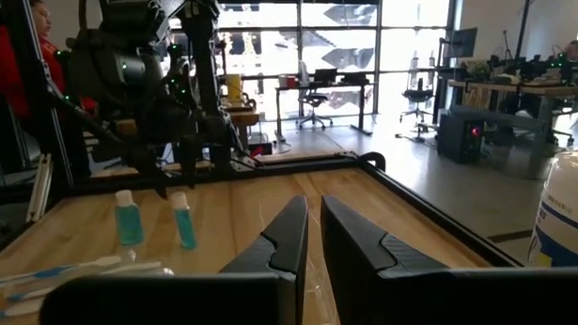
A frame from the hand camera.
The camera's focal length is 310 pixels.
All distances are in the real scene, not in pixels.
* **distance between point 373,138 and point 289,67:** 152.8 cm
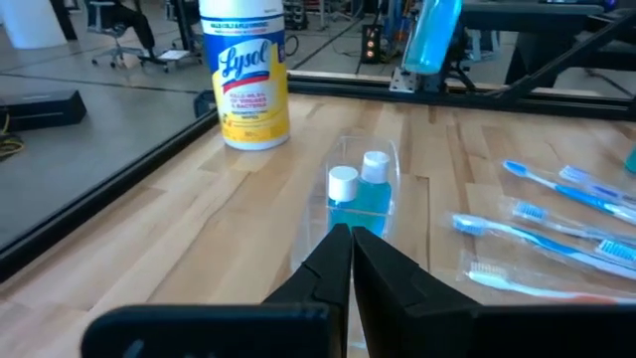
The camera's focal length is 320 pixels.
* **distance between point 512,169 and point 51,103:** 323.7 cm
